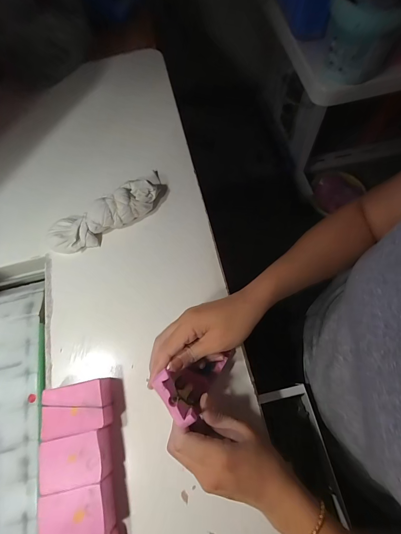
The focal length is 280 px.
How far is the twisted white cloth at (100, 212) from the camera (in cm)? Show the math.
Edge pixels: (50, 249), (163, 185)
Physical span ~ 20.1 cm
Span in the image = sqrt((163 - 50)**2 + (249 - 185)**2) = 130 px
Depth = focal length * physical span / span in the image = 280 * 20.1 / 130 = 43.3 cm
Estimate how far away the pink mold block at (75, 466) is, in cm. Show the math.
Edge pixels: (39, 470), (112, 453)
Physical span ~ 8.4 cm
Span in the image = sqrt((112 - 39)**2 + (470 - 453)**2) = 75 px
Depth = focal length * physical span / span in the image = 280 * 8.4 / 75 = 31.4 cm
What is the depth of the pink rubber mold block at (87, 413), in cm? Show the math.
Edge pixels: (41, 416), (123, 398)
Physical span ~ 10.0 cm
Span in the image = sqrt((123 - 41)**2 + (416 - 398)**2) = 84 px
Depth = focal length * physical span / span in the image = 280 * 10.0 / 84 = 33.3 cm
